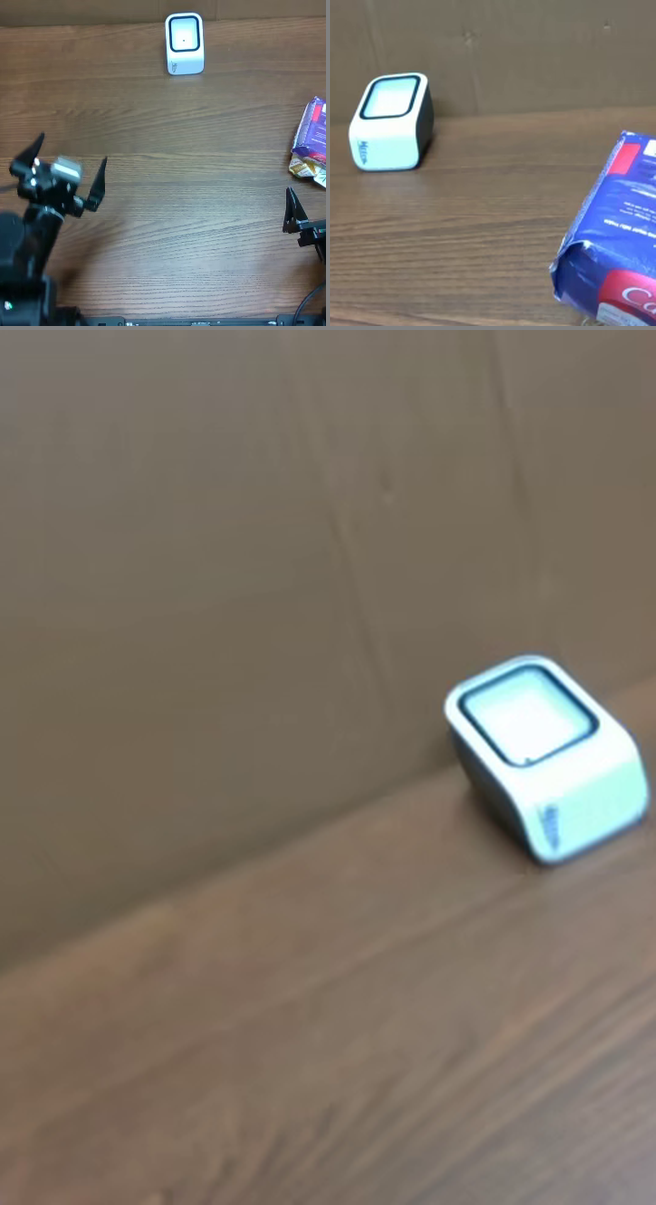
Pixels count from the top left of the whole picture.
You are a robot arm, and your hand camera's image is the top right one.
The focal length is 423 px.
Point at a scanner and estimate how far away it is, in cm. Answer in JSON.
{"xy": [392, 119], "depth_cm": 52.6}
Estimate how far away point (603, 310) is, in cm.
23.3
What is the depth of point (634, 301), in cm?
21.2
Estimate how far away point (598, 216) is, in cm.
22.7
